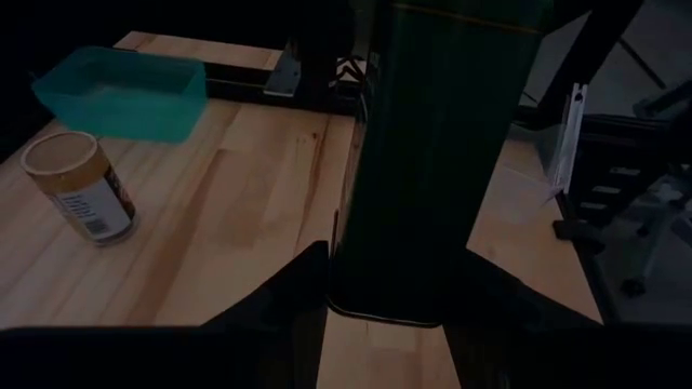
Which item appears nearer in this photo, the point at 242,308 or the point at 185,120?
the point at 242,308

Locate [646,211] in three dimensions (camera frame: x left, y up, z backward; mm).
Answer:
(-1207, -56, -1404)

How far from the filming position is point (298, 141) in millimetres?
516

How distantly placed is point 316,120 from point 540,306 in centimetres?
51.7

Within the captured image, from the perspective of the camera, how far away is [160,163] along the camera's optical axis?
46.4cm

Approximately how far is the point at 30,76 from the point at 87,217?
323mm

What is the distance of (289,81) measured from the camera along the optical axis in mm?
576

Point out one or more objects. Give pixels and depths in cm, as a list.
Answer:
- small black rectangular tin (434, 162): 7.4 cm

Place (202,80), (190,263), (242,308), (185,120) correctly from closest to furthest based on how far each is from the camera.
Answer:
(242,308) → (190,263) → (185,120) → (202,80)

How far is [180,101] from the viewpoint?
0.465 meters

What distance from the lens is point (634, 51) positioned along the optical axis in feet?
8.873

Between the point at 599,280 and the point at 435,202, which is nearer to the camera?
the point at 435,202

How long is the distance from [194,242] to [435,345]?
0.276 meters

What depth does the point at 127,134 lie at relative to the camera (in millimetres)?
485

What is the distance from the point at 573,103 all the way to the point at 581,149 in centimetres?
13.6

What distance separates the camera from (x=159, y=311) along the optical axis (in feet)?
1.095

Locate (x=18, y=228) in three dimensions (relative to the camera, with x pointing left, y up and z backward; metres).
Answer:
(0.362, -0.034, -0.380)

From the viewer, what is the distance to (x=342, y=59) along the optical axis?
571 mm
